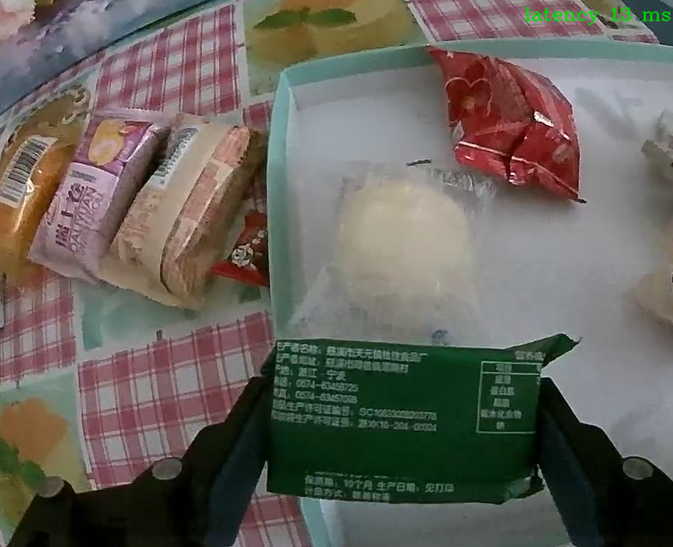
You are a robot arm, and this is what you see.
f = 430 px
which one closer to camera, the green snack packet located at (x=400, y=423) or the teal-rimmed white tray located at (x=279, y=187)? green snack packet
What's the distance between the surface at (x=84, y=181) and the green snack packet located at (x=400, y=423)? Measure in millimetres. 200
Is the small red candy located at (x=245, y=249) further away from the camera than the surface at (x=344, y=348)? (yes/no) yes
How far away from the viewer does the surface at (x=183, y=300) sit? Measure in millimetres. 178
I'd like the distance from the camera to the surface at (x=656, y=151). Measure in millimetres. 154
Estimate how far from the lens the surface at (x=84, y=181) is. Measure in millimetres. 196
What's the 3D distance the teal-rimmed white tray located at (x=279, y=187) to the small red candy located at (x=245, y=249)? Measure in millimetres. 31
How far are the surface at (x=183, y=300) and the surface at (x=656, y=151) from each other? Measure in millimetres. 230
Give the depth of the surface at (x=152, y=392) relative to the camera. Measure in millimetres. 190
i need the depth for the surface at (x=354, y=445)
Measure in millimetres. 96
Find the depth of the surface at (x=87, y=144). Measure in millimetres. 203
